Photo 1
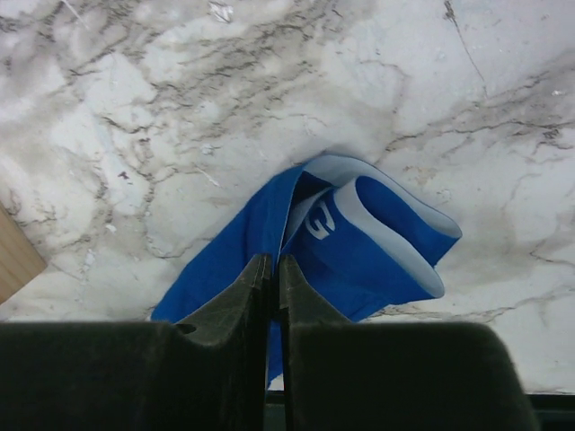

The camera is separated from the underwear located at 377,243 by 0.175 m.
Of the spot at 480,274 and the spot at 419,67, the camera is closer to the spot at 419,67.
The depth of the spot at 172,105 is 0.188 m.
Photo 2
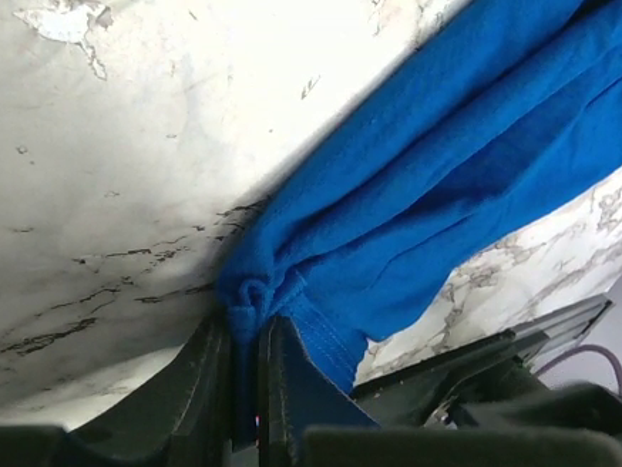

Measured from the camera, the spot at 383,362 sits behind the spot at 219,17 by 0.182 m.
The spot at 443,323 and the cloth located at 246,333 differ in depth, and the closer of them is the cloth located at 246,333.
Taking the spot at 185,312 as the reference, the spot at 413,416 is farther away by 0.261 m.
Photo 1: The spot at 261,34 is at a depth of 0.161 m.
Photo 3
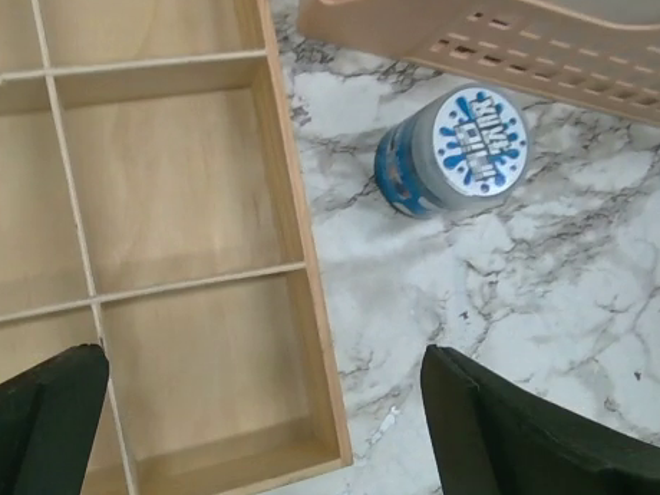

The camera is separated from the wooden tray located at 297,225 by 0.297 m.
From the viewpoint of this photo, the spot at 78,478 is 0.121 m away.
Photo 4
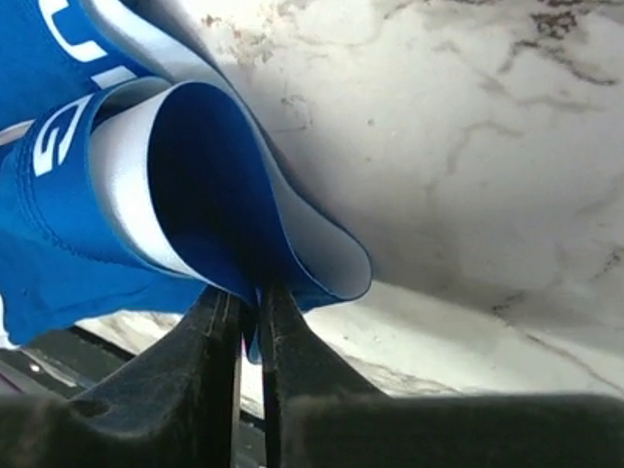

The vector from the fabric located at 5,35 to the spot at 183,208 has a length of 0.065 m.
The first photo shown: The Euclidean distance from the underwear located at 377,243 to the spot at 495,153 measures 0.070 m.
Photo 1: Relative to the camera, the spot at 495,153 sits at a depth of 0.166 m.
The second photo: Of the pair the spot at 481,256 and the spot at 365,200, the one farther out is the spot at 481,256.
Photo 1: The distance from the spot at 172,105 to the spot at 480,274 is 0.197 m.
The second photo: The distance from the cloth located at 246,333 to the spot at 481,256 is 0.173 m.
